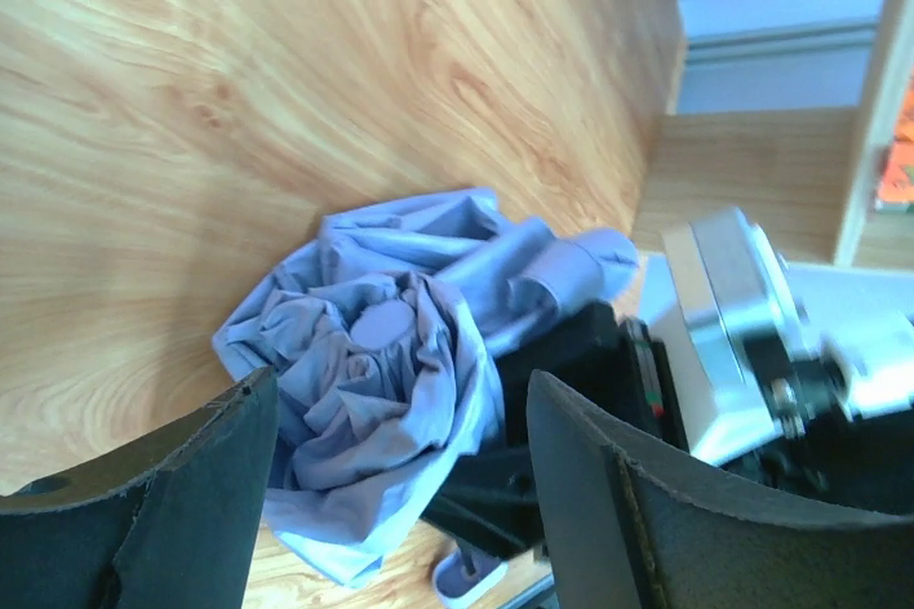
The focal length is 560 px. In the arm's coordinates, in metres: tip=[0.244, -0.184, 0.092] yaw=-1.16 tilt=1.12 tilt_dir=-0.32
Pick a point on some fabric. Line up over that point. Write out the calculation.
Fabric: at (426, 284)
Going straight down, the gripper lands at: (206, 339)
Offset right in the picture ≈ 0.039 m
Offset up in the picture ≈ 0.021 m
Picture right, in the arm's axes = (cos(yaw), sin(yaw)) = (cos(-1.16), sin(-1.16)) = (0.399, -0.917)
Picture up, in the arm's axes = (-sin(yaw), cos(yaw)) = (0.917, 0.399)
Move = offset right * picture right + offset up * picture up = 0.039 * (0.399, -0.917) + 0.021 * (0.917, 0.399) = (0.035, -0.027) m
New position = tip + move = (0.244, -0.184) + (0.035, -0.027) = (0.279, -0.211) m
Length of the move = sqrt(0.035^2 + (-0.027)^2) = 0.044 m
Lined up before the move (within 0.02 m)? 0.044 >= 0.02, so no
